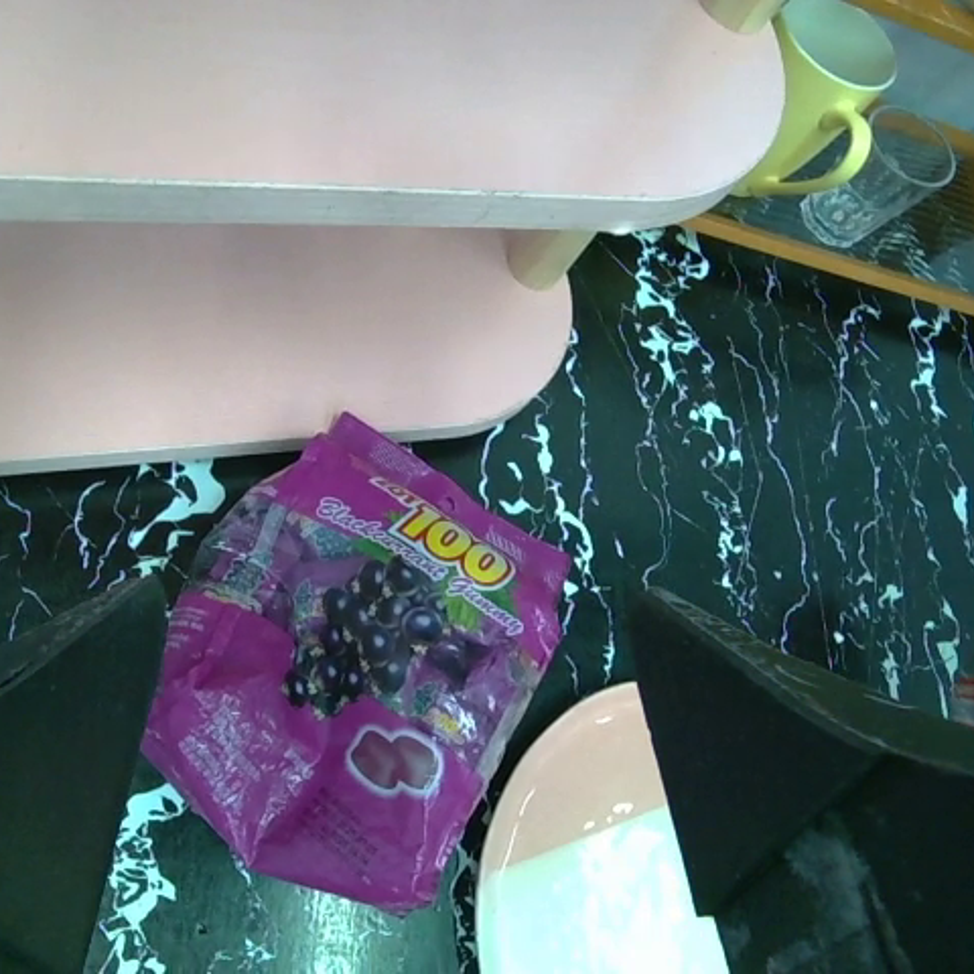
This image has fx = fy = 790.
how far ahead of the gripper tips is the purple candy bag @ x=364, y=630 along its axis
I need it in centimeters. Return JSON. Answer: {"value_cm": 7.3}
In this picture, the purple candy bag is left of the gripper or right? Return JSON. Answer: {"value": "left"}
